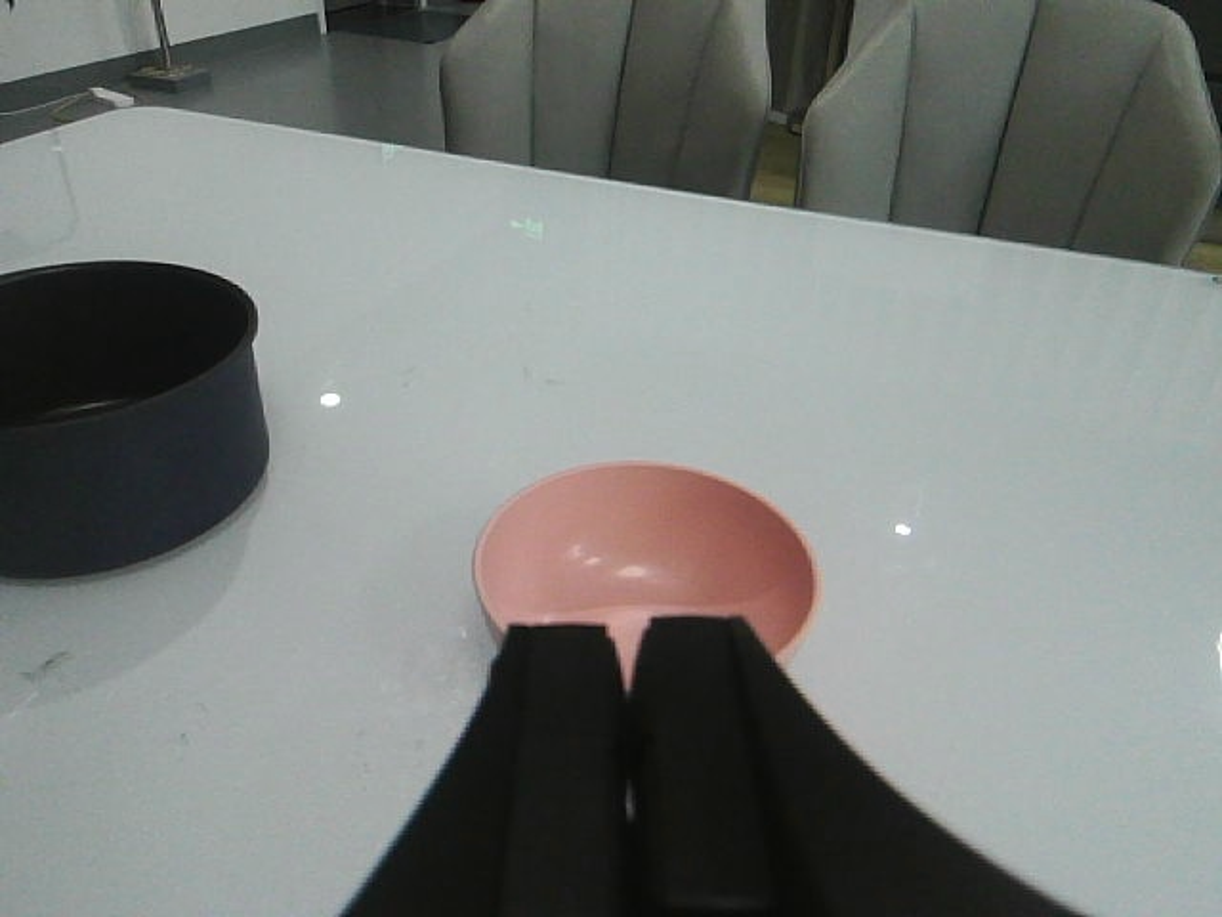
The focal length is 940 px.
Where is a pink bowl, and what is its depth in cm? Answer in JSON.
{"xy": [617, 545], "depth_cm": 41.5}
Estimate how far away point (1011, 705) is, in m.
0.39
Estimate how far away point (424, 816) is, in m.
0.08
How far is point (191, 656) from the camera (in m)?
0.40
